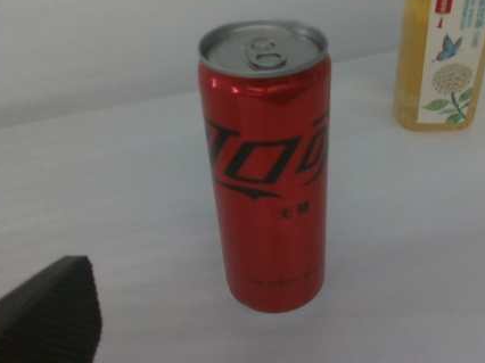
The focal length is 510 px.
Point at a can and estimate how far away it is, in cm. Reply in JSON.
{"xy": [262, 181], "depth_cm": 22.1}
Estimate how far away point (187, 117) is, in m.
0.46
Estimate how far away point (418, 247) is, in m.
0.32
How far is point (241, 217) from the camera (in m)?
0.24
